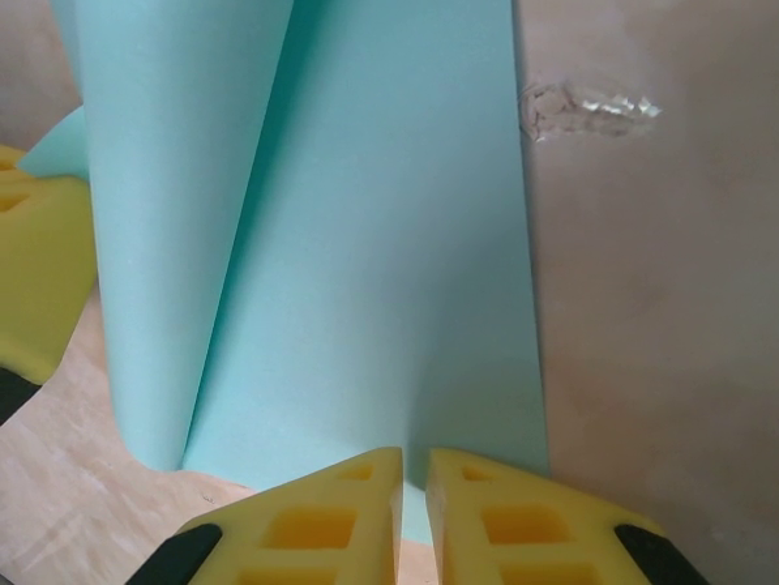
In the gripper frame, the vertical correction needed to align with the paper at (380, 259) is 4 cm up.
The camera is separated from the paper at (380, 259) by 8 cm.
